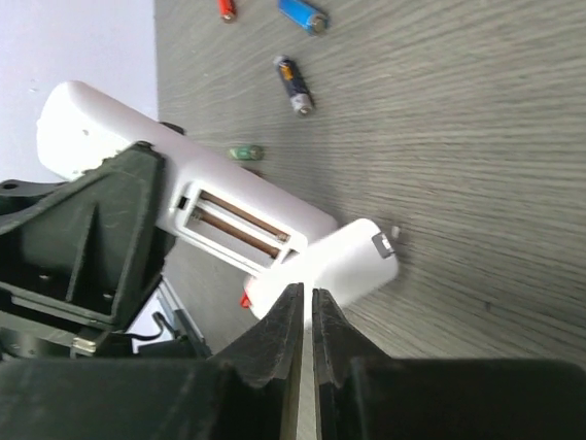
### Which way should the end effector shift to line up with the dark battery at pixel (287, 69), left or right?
left

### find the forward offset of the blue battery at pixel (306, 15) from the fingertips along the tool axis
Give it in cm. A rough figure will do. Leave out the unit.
13

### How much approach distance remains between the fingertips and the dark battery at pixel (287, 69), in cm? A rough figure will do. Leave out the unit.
13

